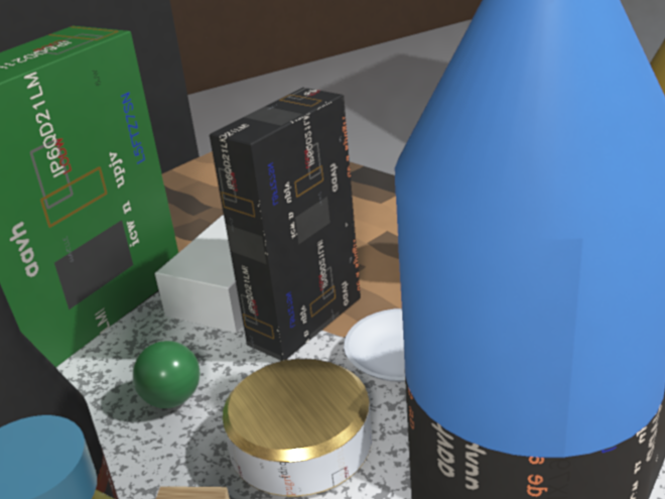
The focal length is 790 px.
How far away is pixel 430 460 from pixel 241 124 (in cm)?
27.4

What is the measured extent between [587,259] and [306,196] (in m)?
0.318

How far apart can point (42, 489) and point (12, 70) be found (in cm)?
37.6

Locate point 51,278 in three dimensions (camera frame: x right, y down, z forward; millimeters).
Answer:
(-191, 20, 535)

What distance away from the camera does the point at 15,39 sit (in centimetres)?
80.6

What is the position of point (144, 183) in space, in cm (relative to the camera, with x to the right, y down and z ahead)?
(-14.1, -4.9, 59.2)

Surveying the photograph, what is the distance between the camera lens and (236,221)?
1.635 ft

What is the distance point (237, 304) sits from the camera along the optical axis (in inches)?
22.31

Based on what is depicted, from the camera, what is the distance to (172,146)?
0.993 meters

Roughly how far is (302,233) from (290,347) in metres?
0.081

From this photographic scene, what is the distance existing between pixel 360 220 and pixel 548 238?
1.646 feet

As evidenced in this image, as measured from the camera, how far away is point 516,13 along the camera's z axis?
20.3 centimetres

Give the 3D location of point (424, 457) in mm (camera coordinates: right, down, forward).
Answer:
(32, 72, 276)

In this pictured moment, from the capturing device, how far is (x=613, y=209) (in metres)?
0.202

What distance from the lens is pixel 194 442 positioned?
0.480m

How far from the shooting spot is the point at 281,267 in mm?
509

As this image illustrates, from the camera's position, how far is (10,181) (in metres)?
0.491

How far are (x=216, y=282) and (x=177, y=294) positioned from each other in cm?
3.9
